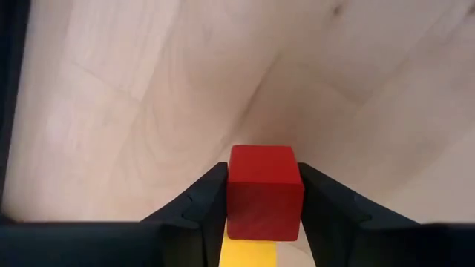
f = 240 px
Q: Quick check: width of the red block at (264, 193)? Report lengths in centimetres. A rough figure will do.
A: 3 cm
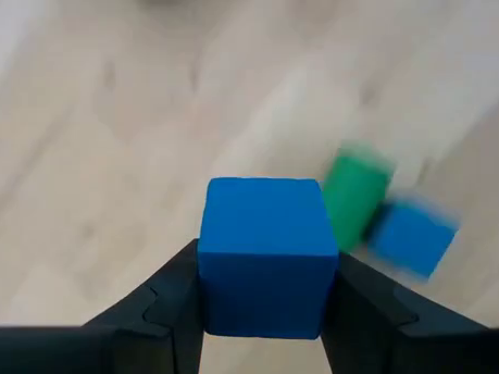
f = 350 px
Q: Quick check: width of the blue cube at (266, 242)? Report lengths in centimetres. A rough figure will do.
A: 3 cm
